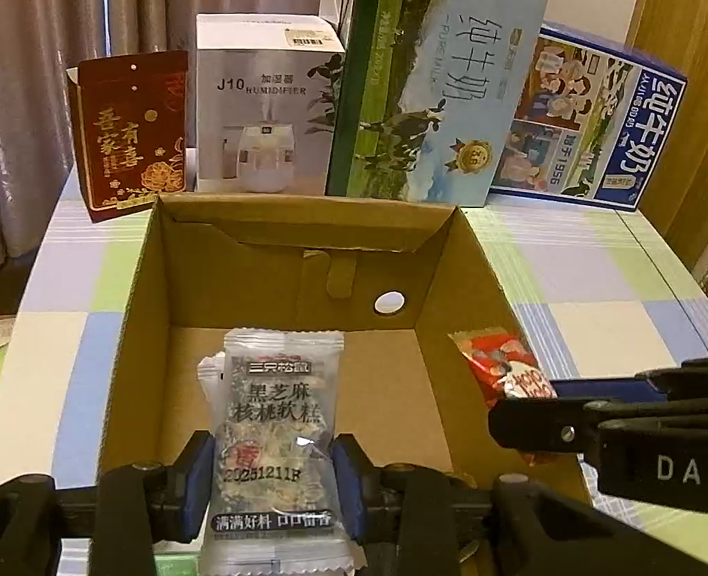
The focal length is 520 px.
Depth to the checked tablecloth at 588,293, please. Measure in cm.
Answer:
about 53.8 centimeters
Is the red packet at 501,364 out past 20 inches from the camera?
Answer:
no
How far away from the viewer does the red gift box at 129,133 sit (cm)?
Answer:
about 44.3 centimeters
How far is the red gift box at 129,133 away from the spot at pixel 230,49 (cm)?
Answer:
about 12.6 centimeters
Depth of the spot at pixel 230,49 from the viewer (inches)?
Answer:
about 16.2 inches
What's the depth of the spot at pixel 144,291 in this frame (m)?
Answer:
about 0.281 meters
